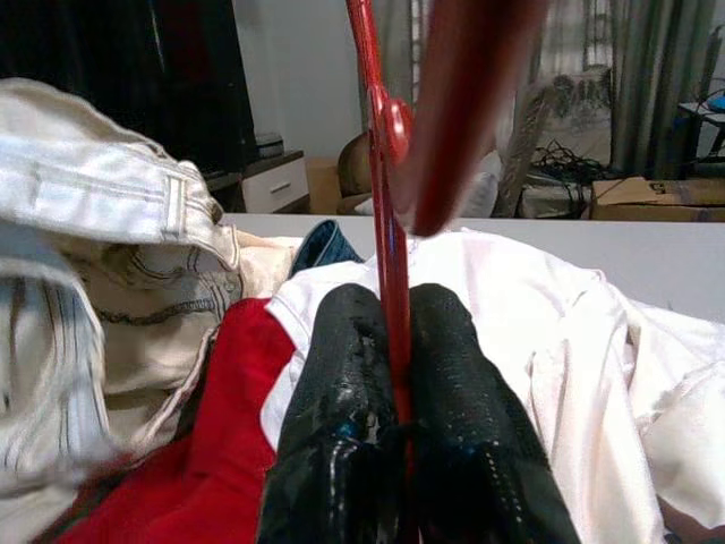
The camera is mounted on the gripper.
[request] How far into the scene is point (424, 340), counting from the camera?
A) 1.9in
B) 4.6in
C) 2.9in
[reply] C)
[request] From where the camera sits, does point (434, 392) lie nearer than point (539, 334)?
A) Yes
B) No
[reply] A)
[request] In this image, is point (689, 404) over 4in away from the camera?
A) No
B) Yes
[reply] B)
